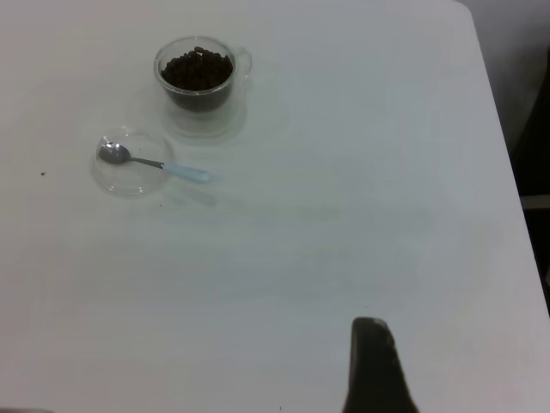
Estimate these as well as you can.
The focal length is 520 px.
What is the distance between the camera and point [88, 385]? Give it in centimetres.
=> It's roughly 44.6 cm from the lens.
What is the distance between the camera and point [260, 155]? Give it in centimetres.
=> It's roughly 58.0 cm from the lens.
What is the distance between the camera and point [448, 355]? Give it in centimetres.
=> It's roughly 46.8 cm from the lens.
